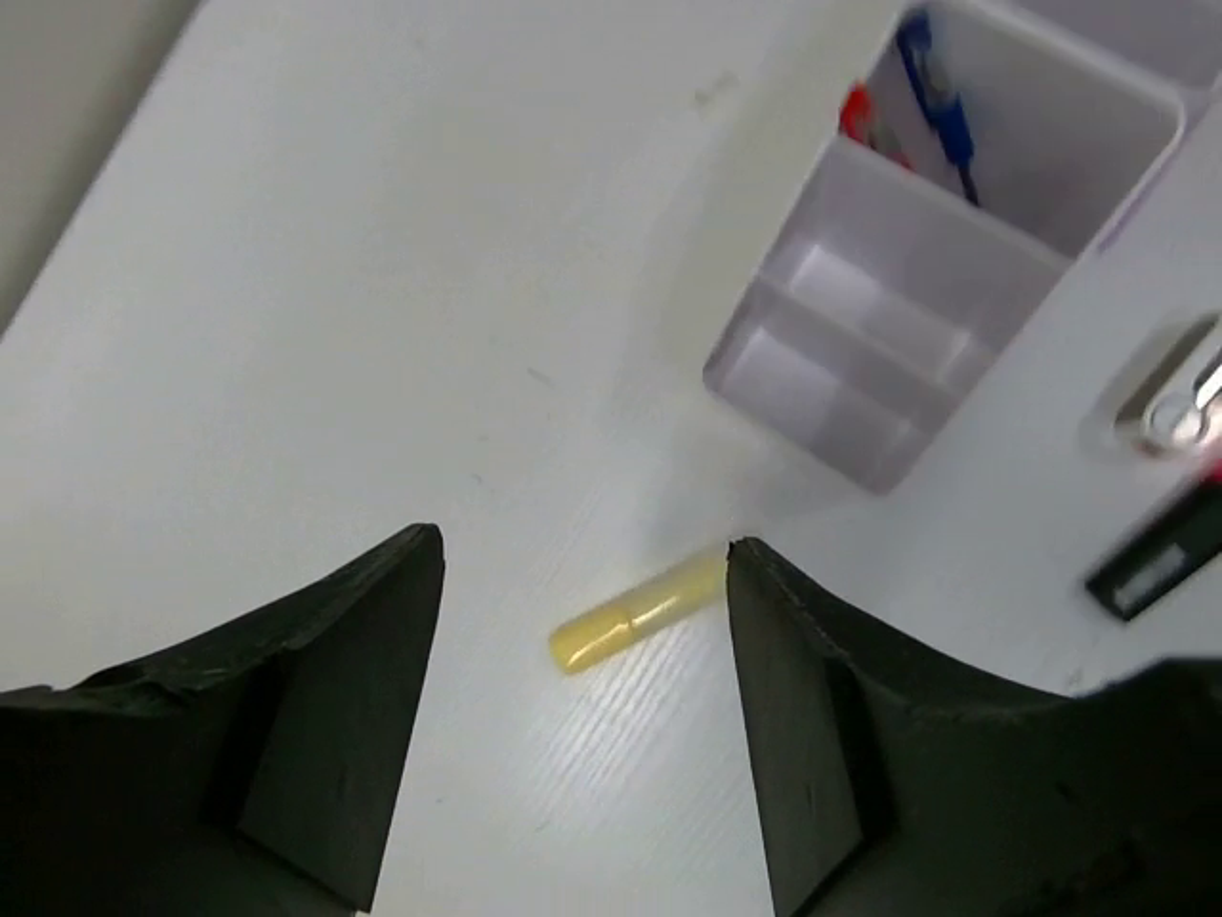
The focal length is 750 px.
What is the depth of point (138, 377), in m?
0.45
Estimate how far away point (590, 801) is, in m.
0.38
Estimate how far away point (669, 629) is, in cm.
37.9
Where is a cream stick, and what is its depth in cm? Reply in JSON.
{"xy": [640, 606], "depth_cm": 37.6}
